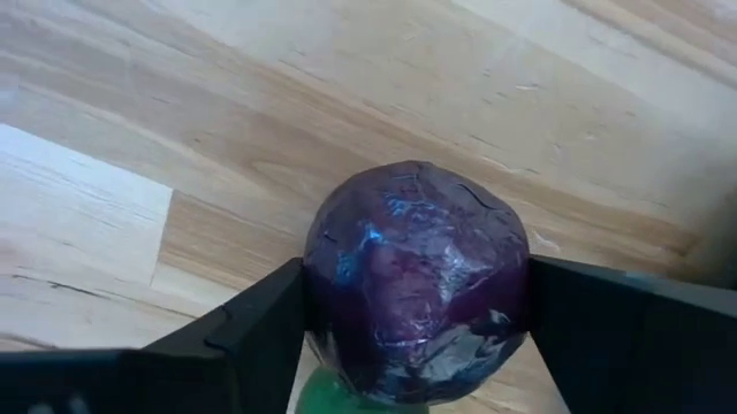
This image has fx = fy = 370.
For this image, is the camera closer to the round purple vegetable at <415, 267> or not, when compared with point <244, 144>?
yep

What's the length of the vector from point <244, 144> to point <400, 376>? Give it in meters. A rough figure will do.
0.09 meters

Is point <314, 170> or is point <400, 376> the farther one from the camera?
point <314, 170>

